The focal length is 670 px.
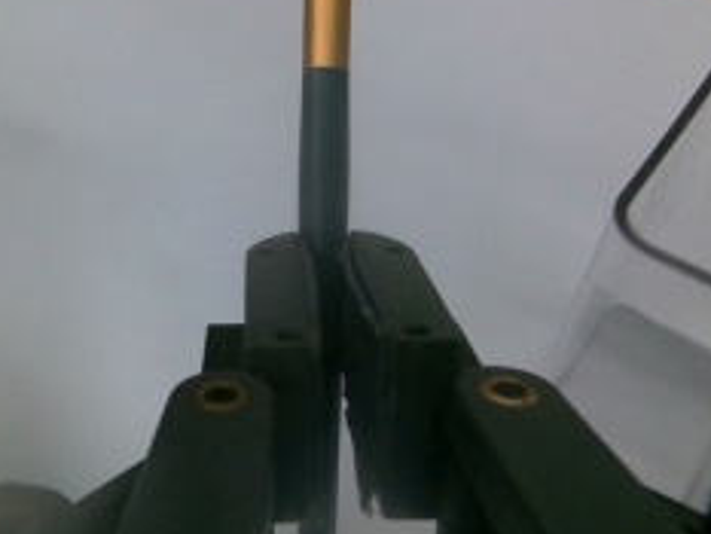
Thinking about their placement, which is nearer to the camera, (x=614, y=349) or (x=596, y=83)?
(x=614, y=349)

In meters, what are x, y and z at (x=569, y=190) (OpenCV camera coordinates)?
(0.071, -0.026, 0.234)

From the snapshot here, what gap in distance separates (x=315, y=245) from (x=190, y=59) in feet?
0.714

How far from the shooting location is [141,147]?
0.254m

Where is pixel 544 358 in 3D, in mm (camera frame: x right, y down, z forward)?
(53, 26, 201)

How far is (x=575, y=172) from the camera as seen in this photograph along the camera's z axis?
23.9 cm

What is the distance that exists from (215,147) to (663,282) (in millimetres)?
184

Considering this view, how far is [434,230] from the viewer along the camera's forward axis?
22.7 centimetres

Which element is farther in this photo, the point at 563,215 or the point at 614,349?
the point at 563,215

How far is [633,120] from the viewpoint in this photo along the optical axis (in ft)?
0.821

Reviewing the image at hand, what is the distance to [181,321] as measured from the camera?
0.692 ft

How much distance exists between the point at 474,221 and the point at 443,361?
6.24 inches

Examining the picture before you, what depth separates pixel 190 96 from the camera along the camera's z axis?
0.880ft

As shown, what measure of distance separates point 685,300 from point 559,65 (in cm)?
18.5

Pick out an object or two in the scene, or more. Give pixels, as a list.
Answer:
- slim dark pencil (321, 172)

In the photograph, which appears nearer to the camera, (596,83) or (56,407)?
(56,407)

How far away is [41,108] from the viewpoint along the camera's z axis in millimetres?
269

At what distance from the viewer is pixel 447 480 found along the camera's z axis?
0.254 ft
